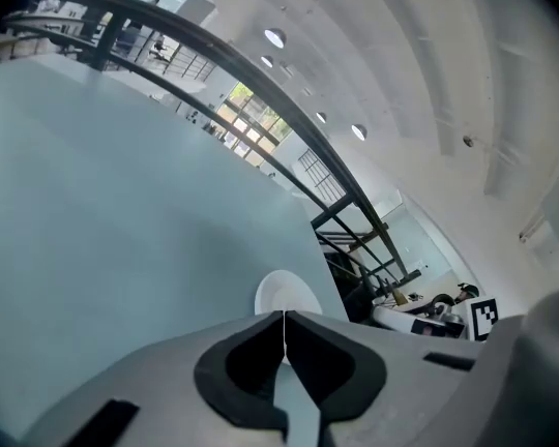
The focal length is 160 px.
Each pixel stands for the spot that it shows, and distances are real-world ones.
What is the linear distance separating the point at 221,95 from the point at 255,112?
153.2 cm

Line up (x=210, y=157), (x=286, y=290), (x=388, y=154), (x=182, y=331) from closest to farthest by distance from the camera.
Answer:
(x=182, y=331)
(x=286, y=290)
(x=210, y=157)
(x=388, y=154)

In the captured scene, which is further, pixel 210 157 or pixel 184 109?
pixel 184 109

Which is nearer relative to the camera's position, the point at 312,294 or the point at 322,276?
the point at 312,294

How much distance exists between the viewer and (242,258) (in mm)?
261

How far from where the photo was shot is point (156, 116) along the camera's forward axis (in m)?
0.31

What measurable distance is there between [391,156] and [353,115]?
2.29 m

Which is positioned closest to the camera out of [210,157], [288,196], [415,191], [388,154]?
[210,157]

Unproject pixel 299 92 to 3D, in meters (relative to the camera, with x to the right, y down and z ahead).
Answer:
(0.737, -4.931, 4.971)

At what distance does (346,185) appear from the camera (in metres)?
0.84

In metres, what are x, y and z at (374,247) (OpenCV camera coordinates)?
(3.327, 0.820, 4.965)

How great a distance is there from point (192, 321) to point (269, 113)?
24.304 ft

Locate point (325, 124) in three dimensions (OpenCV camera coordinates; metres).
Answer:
(1.974, -4.323, 6.125)

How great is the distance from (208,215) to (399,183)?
15.883ft

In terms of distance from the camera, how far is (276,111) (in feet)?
1.81

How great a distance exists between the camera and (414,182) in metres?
3.26

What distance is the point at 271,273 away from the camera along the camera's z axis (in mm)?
257

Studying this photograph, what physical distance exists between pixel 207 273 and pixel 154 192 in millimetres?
149

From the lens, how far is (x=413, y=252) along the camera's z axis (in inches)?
160.38

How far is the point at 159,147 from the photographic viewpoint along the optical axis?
10.28 inches

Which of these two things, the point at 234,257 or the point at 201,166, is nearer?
the point at 234,257

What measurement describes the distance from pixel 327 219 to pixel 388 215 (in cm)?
514.5

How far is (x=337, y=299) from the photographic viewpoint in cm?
41.9
